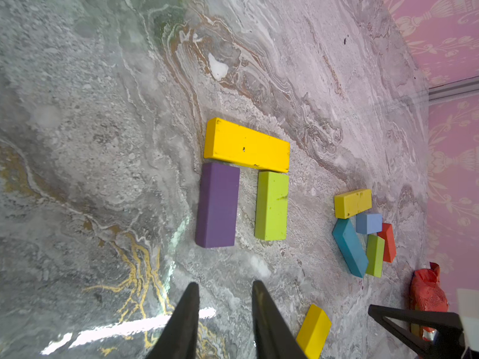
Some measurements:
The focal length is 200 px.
Q1. Need to know how long the lime block at 271,205 is before moving on. Measure in centimeters. No need to be exact.
A1. 6

Q2. Say the depth of the lime block at 271,205. Measure in centimeters. No need to be exact.
A2. 19

Q3. Range to the purple block at 217,205 (centimeters)? No need to be exact.
A3. 16

Q4. Say how far the lime block at 271,205 is from the long yellow block at 246,145. Measure in centimeters. No need to be exact.
A4. 6

